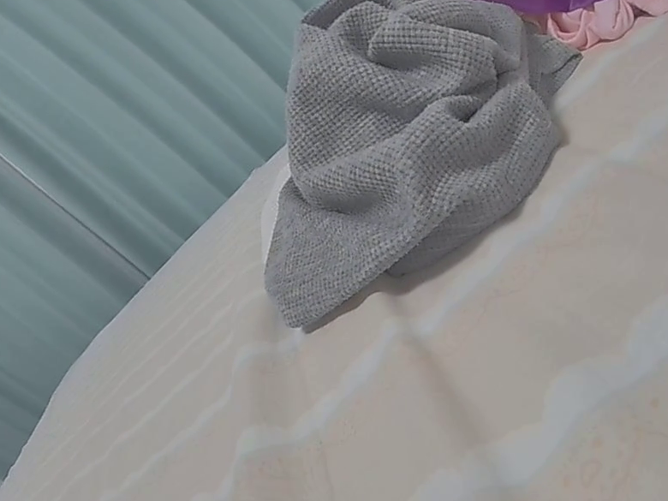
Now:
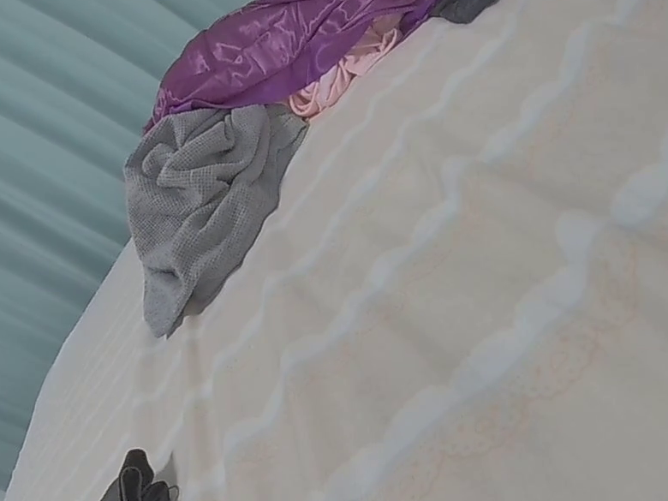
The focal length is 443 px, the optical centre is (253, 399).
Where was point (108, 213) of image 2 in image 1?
[176, 204]
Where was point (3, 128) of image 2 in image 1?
[81, 89]
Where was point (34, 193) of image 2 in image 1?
[99, 166]
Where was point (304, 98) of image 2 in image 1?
[566, 25]
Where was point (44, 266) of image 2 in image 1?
[93, 248]
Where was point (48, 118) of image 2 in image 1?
[131, 87]
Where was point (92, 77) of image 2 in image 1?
[189, 51]
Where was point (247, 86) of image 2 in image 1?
out of view
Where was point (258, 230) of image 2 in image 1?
[547, 164]
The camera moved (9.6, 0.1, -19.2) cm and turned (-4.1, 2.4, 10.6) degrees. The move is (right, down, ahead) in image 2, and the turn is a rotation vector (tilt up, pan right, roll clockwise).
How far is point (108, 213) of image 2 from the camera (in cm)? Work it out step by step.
Same point in image 1: (176, 204)
Lens distortion: too large to triangulate
Estimated depth ≈ 153.4 cm
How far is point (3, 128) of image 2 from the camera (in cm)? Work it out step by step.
Same point in image 1: (81, 89)
Lens distortion: too large to triangulate
Estimated depth ≈ 126.1 cm
